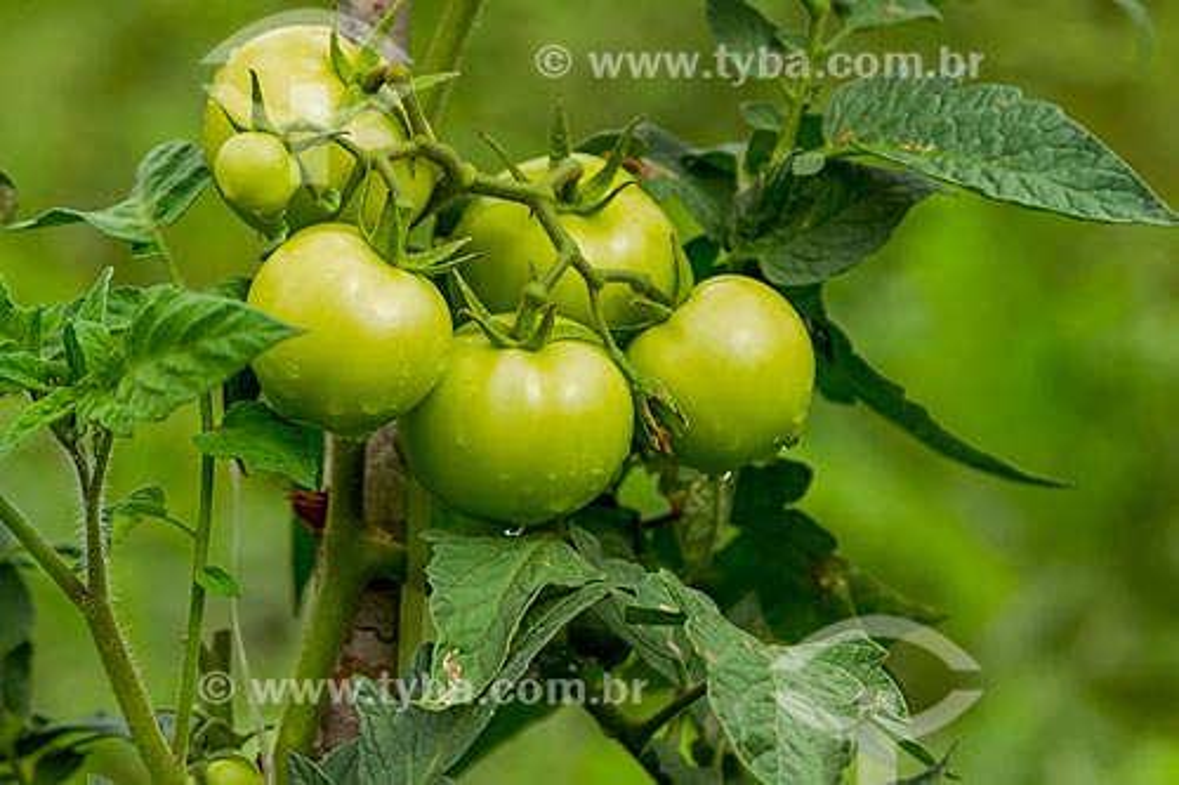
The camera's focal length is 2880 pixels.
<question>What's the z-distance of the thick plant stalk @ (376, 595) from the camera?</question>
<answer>86 centimeters</answer>
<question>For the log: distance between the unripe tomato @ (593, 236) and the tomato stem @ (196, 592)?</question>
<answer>15 centimeters</answer>
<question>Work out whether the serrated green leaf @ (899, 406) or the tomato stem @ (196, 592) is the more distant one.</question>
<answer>The serrated green leaf</answer>
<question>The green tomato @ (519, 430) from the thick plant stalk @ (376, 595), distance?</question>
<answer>11 centimeters</answer>
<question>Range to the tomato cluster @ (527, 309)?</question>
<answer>78 centimeters</answer>
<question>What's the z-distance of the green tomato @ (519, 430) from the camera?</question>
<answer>78 centimeters</answer>
